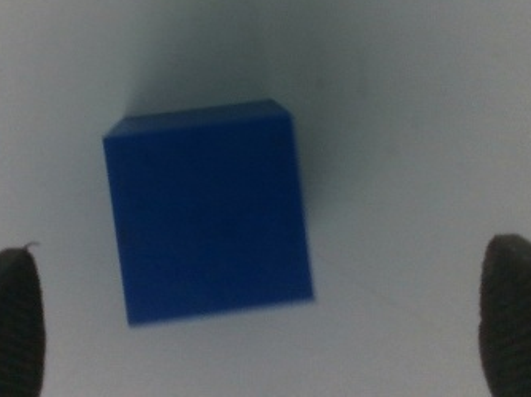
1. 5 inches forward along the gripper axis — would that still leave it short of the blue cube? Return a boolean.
False
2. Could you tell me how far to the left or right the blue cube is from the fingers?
Left: 0.4 inches
